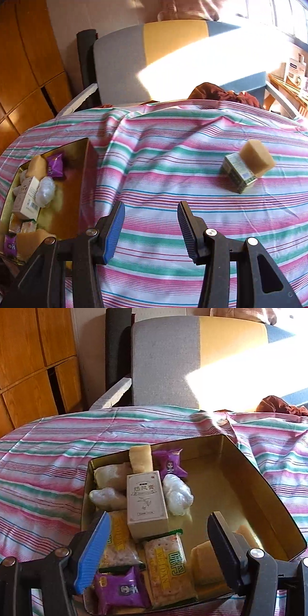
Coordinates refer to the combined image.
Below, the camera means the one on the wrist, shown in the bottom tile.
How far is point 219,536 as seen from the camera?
8.9 cm

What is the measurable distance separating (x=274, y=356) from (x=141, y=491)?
104.5 centimetres

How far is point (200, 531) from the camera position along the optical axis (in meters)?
0.270

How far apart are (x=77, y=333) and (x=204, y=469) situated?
138.3 cm

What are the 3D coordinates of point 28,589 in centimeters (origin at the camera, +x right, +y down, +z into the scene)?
(-5.6, 5.6, 5.7)

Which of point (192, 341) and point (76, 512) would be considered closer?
point (76, 512)

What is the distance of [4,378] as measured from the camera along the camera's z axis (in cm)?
63.4

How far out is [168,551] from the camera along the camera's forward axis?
8.78 inches

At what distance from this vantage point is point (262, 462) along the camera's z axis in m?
0.382

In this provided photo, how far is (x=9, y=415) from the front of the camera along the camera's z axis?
0.716m

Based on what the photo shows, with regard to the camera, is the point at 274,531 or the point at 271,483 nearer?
the point at 274,531

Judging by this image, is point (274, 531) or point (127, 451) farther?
point (127, 451)

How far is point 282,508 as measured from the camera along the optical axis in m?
0.225

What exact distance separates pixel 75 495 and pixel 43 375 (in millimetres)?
945

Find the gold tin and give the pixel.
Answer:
(275,510)

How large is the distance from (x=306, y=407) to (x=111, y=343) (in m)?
1.237

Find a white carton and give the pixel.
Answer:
[147, 499]

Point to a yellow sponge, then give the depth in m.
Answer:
[203, 560], 0.176 m

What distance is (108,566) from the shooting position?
215 millimetres

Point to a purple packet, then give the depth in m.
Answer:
(170,462), 0.348 m

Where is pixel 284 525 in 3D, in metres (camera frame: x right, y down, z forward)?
(0.189, 0.092, 0.221)
